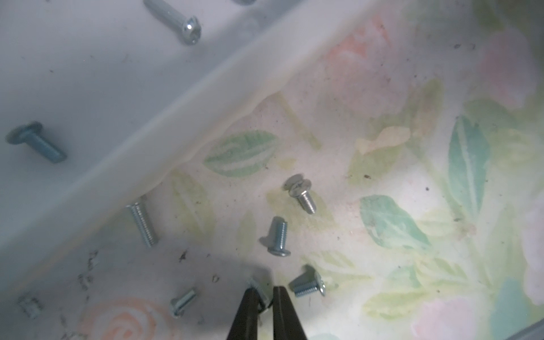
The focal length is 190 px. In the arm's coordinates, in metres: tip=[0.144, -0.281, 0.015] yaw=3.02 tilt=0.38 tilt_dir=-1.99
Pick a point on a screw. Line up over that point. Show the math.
Screw: pixel (186, 26)
Spot straight below the gripper: (265, 281)
Error right in the image ≈ -0.034 m
Error up in the image ≈ 0.112 m
Image right, in the arm's axes = (cos(yaw), sin(yaw)) = (cos(3.02), sin(3.02)) = (-0.993, 0.121)
Image up, in the arm's axes = (-sin(yaw), cos(yaw)) = (-0.121, -0.993)
Move = error right × image right + error up × image up = -0.034 × (-0.993, 0.121) + 0.112 × (-0.121, -0.993) = (0.020, -0.115) m
Target = tip + move = (0.144, -0.281) + (0.020, -0.115) = (0.164, -0.396) m
Length of the move = √(0.020² + (-0.115)²) = 0.117 m
Lined up already (within 0.02 m)? 0.117 ≥ 0.02, so no
